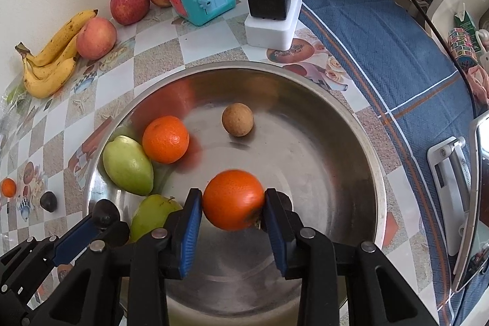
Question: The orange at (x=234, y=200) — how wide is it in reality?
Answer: Approx. 33 millimetres

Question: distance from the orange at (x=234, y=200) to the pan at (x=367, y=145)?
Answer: Approx. 96 millimetres

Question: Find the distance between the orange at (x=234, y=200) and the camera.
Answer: Approx. 100 millimetres

